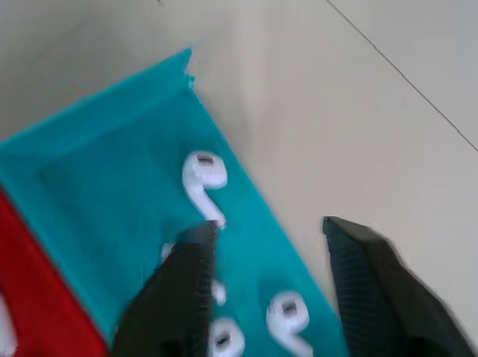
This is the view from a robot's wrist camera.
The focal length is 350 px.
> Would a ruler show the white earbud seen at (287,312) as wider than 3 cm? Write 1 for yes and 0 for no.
0
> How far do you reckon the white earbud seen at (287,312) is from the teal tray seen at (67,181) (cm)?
That's roughly 11.9 cm.
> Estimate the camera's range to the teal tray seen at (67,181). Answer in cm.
It's roughly 15.5 cm from the lens.
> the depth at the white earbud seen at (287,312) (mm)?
The white earbud seen at (287,312) sits about 169 mm away.
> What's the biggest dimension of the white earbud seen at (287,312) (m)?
That's around 0.029 m.
